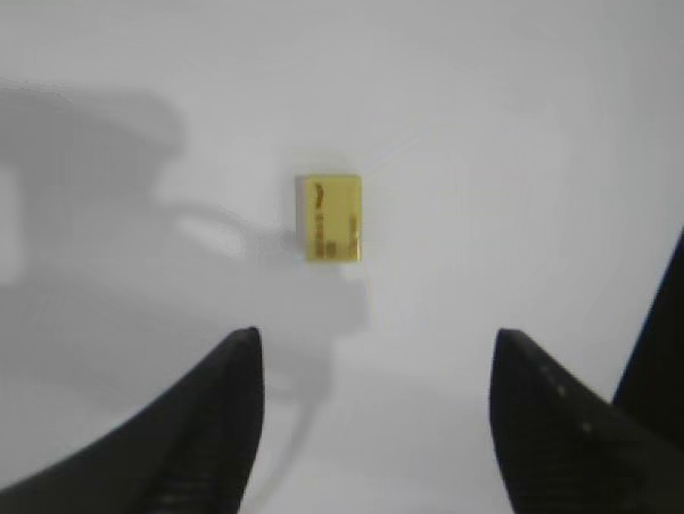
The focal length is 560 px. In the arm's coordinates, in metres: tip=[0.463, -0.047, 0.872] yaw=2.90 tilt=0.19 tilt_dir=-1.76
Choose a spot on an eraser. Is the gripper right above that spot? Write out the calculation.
Eraser: at (331, 217)
Spot straight below the gripper: (375, 265)
Error right in the image ≈ -0.016 m
Error up in the image ≈ 0.021 m
Image right, in the arm's axes = (cos(yaw), sin(yaw)) = (cos(2.90), sin(2.90)) = (-0.971, 0.239)
Image up, in the arm's axes = (-sin(yaw), cos(yaw)) = (-0.239, -0.971)
Move = error right × image right + error up × image up = -0.016 × (-0.971, 0.239) + 0.021 × (-0.239, -0.971) = (0.011, -0.024) m
Target = tip + move = (0.463, -0.047) + (0.011, -0.024) = (0.474, -0.071) m
Distance to move = √(0.011² + (-0.024)²) = 0.026 m
Lined up (within 0.02 m)? 0.026 ≥ 0.02, so no
